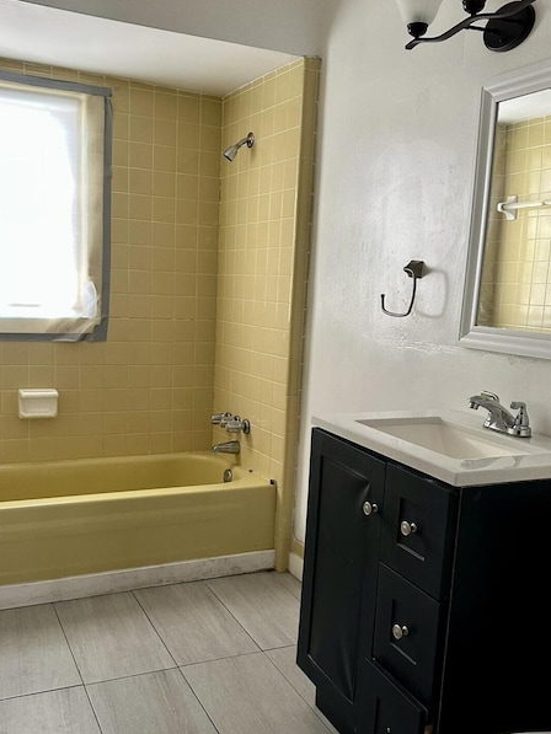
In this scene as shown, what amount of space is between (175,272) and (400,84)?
1.62 metres

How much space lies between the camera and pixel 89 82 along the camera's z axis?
11.8 feet

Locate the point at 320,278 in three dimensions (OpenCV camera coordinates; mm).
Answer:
(188, -370, 3195)

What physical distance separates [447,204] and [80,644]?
197 cm

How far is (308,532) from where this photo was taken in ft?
7.41

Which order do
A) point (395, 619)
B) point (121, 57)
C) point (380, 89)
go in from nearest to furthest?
point (395, 619)
point (380, 89)
point (121, 57)

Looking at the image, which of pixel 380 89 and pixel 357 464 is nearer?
pixel 357 464

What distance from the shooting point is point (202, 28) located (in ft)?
9.68

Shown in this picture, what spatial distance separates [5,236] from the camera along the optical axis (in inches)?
137

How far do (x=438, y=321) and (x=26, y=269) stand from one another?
2.02 metres

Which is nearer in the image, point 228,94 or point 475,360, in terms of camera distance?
point 475,360

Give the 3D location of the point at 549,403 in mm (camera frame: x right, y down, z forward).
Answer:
(740, 101, 2040)

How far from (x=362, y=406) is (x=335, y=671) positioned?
1.06m

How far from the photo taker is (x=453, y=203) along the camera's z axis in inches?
95.0

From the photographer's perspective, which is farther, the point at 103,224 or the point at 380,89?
the point at 103,224

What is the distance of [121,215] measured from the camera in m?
3.73

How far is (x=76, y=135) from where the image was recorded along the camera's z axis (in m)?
3.57

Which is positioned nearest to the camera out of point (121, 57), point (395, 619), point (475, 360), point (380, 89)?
point (395, 619)

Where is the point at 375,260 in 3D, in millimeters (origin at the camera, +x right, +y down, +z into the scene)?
(372, -395, 2825)

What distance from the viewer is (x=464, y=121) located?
7.77ft

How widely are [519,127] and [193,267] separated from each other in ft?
6.94

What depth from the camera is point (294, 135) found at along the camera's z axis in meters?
3.25

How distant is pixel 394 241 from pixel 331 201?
1.65ft
